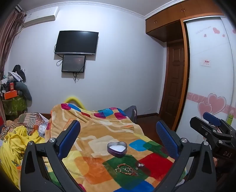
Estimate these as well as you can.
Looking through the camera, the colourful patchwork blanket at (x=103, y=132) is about 1.7 ft away.
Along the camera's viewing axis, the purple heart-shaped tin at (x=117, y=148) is 1.3 ft out.
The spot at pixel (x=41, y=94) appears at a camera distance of 4.0 ft.
